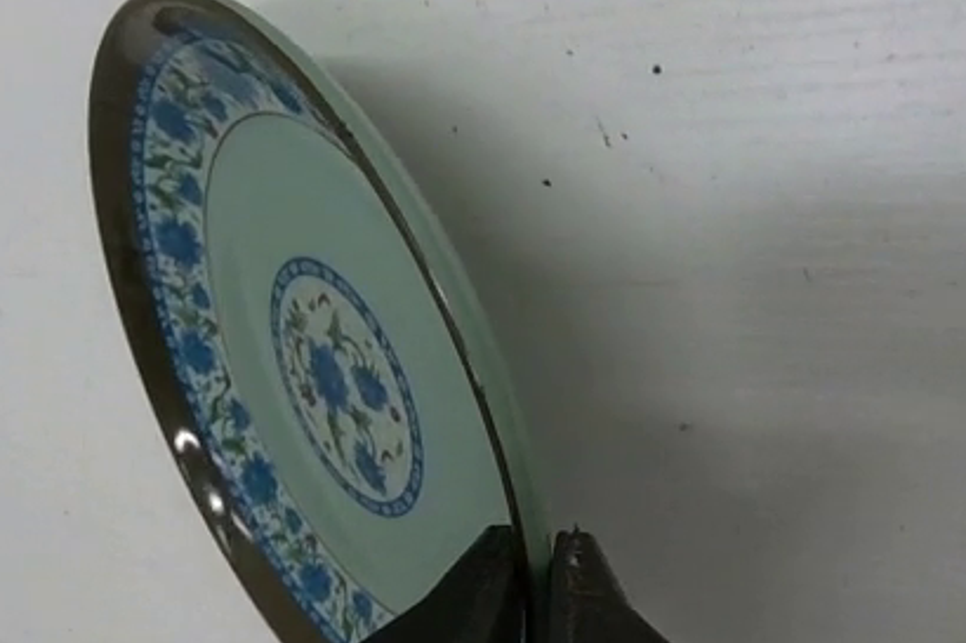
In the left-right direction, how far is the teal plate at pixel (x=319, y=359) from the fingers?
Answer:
left by 47 millimeters
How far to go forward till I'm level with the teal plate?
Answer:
about 52 millimeters
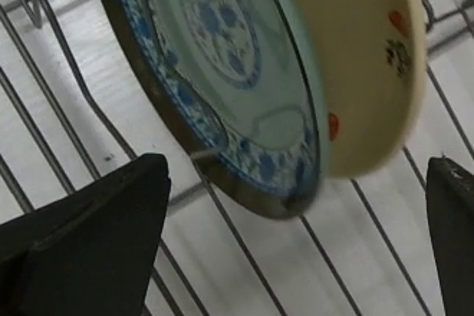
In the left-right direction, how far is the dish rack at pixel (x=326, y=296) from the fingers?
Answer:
right by 12 millimeters
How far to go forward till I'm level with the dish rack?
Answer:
about 28 millimeters
